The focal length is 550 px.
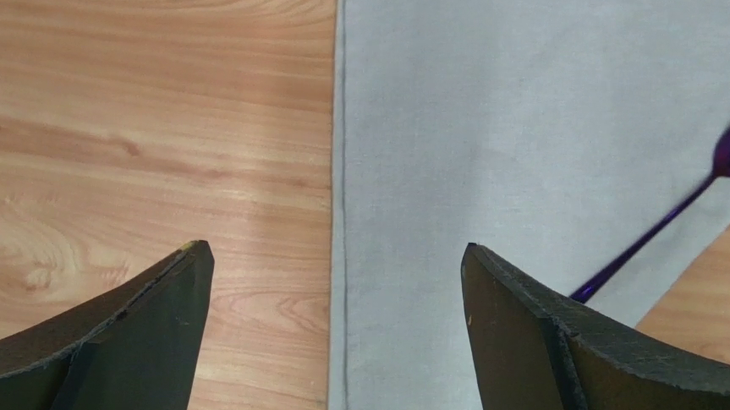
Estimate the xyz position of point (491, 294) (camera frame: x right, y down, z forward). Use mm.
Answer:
(28, 20, 124)

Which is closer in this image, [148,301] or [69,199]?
[148,301]

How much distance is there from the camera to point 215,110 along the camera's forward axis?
1.158 ft

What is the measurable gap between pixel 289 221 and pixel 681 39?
0.302 meters

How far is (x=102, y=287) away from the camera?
34.8 cm

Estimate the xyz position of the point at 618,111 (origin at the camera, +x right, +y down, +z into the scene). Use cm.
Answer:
(17.5, -6.5, 38.6)

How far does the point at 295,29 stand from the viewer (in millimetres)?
358

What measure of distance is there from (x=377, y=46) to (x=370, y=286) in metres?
0.159

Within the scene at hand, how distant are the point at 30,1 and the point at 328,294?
27.1 cm

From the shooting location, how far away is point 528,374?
10.1 centimetres

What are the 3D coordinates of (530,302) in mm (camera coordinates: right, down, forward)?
(30, 18, 103)

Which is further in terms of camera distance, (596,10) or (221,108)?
(596,10)

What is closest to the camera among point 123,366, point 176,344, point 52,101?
point 123,366

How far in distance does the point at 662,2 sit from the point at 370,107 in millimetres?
221

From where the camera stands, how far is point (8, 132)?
33.6 cm

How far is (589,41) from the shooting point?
0.381 meters

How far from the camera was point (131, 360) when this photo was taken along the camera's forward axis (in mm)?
91

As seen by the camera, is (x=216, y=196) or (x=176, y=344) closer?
(x=176, y=344)

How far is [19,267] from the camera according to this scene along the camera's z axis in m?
0.340

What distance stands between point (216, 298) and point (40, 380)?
303mm

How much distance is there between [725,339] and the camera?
0.405 meters

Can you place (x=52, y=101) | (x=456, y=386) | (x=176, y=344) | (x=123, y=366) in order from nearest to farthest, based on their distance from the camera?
(x=123, y=366) → (x=176, y=344) → (x=52, y=101) → (x=456, y=386)
